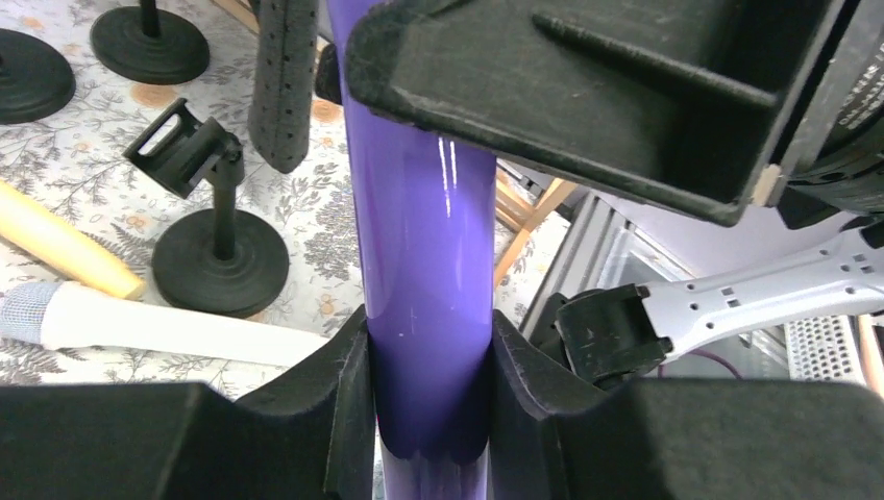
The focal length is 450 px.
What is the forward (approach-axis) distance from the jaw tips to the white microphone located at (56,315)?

Approx. 8.1cm.

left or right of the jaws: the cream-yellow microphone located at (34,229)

Left.

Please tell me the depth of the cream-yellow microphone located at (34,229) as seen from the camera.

Approx. 33.8cm.

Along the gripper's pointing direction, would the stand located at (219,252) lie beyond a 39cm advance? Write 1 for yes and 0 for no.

0

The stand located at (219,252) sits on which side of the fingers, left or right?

Left.

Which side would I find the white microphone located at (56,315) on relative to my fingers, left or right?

Left.

